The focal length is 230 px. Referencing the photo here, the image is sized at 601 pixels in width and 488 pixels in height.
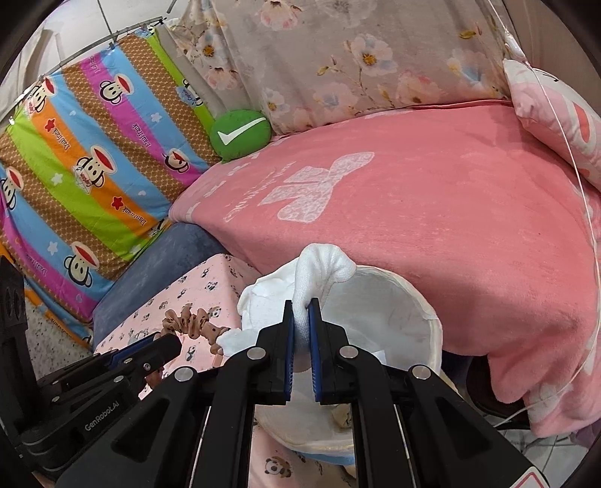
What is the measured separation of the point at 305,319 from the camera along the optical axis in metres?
0.108

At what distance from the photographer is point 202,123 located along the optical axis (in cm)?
109.5

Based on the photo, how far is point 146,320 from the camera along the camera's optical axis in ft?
1.620

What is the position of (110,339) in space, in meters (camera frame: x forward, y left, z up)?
(0.527, 0.620, -0.283)

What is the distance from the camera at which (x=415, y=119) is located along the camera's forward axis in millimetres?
561

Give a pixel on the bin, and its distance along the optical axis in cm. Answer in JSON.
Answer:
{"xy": [413, 330], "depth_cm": 27.9}

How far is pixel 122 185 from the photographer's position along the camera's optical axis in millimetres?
834

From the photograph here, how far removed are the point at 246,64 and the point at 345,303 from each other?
1137 millimetres

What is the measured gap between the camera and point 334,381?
69 millimetres

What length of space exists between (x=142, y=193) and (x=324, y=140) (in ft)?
2.928

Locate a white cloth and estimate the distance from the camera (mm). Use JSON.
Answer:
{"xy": [323, 270], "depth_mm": 127}

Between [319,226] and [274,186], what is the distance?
28.3 cm

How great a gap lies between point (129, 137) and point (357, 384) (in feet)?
4.149

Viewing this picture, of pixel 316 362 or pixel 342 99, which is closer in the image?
pixel 316 362

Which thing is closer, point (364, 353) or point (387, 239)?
point (364, 353)

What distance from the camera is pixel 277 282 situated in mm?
141

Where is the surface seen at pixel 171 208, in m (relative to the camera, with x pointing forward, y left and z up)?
(1.070, 0.680, 0.232)

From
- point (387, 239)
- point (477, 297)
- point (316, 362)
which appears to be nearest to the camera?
point (316, 362)

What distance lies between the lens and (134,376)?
87 mm
